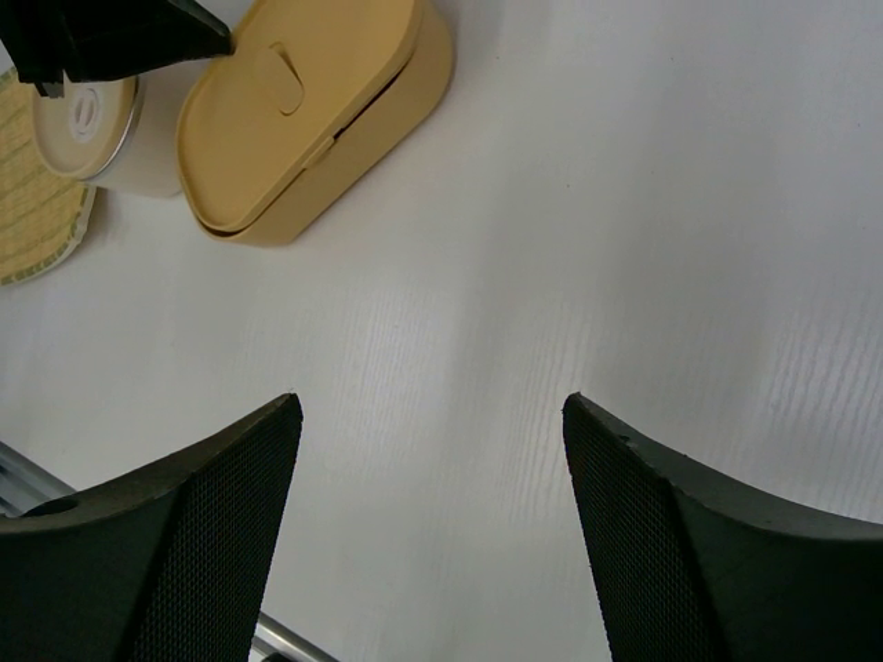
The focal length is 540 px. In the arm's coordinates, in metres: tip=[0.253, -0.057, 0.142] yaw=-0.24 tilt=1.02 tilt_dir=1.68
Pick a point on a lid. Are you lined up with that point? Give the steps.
Lid: pixel (271, 104)
Spot straight below the gripper: (559, 390)
Gap right in the picture ≈ -0.148 m
Gap up in the picture ≈ 0.156 m
Picture right, in the arm's axes = (cos(yaw), sin(yaw)) = (cos(-0.24), sin(-0.24)) = (0.971, -0.238)
Picture up, in the arm's axes = (-sin(yaw), cos(yaw)) = (0.238, 0.971)
Move = gap right · picture right + gap up · picture up = -0.148 · (0.971, -0.238) + 0.156 · (0.238, 0.971) = (-0.107, 0.187) m
Goal = tip + move = (0.253, -0.057) + (-0.107, 0.187) = (0.146, 0.130) m
Length of the move = √((-0.107)² + 0.187²) = 0.215 m
Lined up (within 0.02 m)? 0.215 ≥ 0.02, so no
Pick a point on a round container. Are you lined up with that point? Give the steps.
Round container: pixel (105, 137)
Spot straight below the gripper: (559, 390)
Gap right in the picture ≈ -0.276 m
Gap up in the picture ≈ 0.156 m
Picture right, in the arm's axes = (cos(yaw), sin(yaw)) = (cos(-0.24), sin(-0.24)) = (0.971, -0.238)
Picture up, in the arm's axes = (-sin(yaw), cos(yaw)) = (0.238, 0.971)
Move = gap right · picture right + gap up · picture up = -0.276 · (0.971, -0.238) + 0.156 · (0.238, 0.971) = (-0.231, 0.217) m
Goal = tip + move = (0.253, -0.057) + (-0.231, 0.217) = (0.022, 0.160) m
Length of the move = √((-0.231)² + 0.217²) = 0.317 m
Lined up (within 0.02 m)? 0.317 ≥ 0.02, so no
